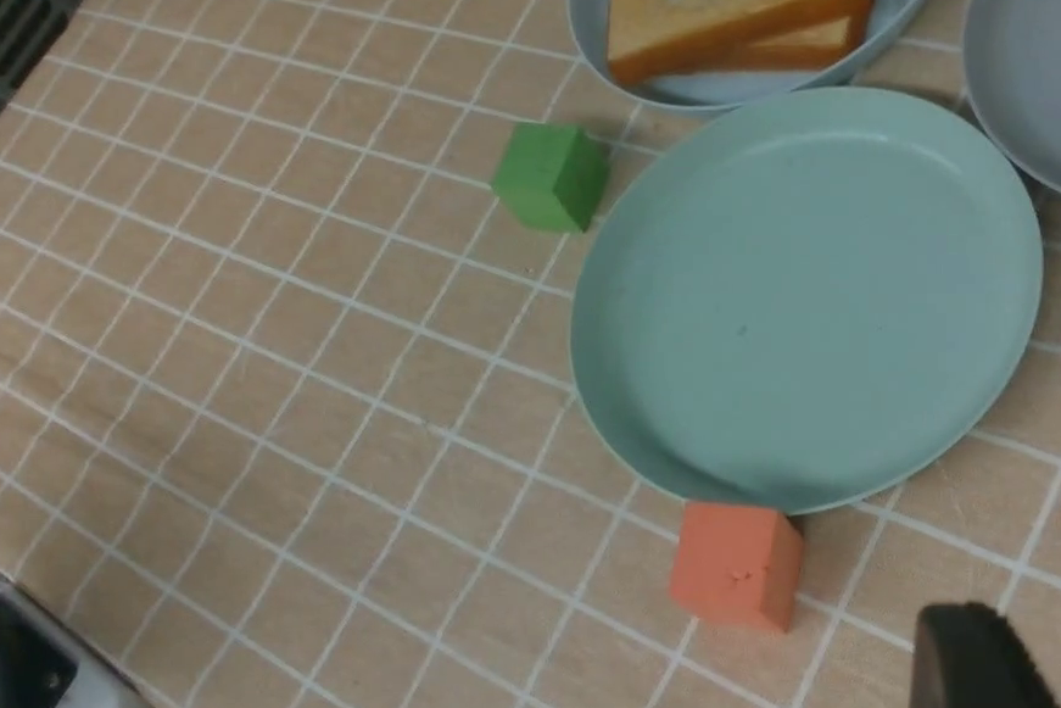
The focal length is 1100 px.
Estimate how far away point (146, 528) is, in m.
0.539
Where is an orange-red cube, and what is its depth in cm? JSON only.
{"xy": [742, 545], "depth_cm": 37.8}
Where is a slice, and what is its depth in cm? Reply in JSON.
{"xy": [693, 9], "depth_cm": 48.4}
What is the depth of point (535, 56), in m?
0.565
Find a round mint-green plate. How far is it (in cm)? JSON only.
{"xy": [813, 277], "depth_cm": 44.8}
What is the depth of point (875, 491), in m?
0.384
